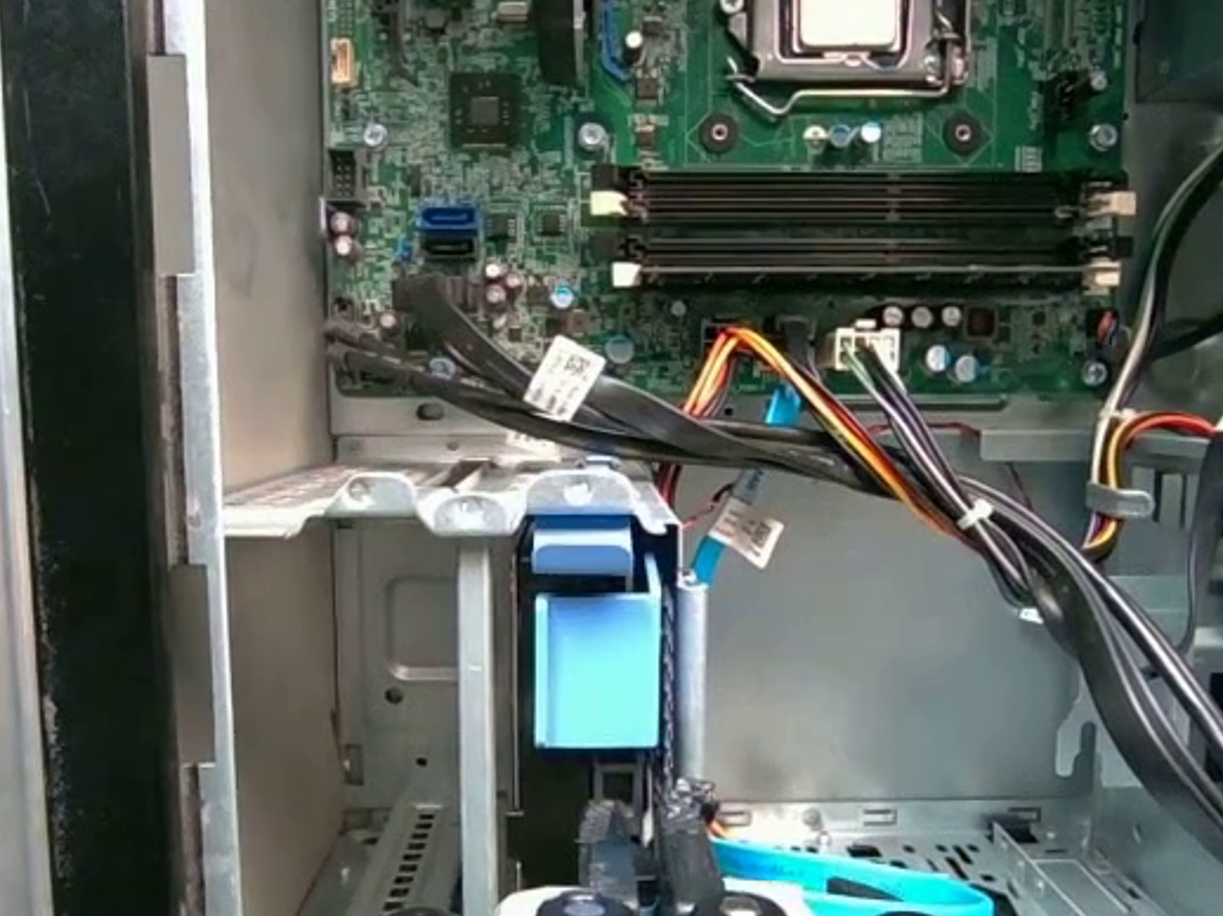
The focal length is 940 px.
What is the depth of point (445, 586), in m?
0.311
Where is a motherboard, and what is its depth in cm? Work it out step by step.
Pixel: (655, 123)
Edges: (326, 151), (1120, 151)
Size in pixels = 1120 - 326 = 794 px
Physical size ≈ 24.2 cm
Depth = focal length * physical size / size in pixels = 940 * 24.2 / 794 = 28.6 cm
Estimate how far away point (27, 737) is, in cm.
31.9
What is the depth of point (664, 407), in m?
0.224
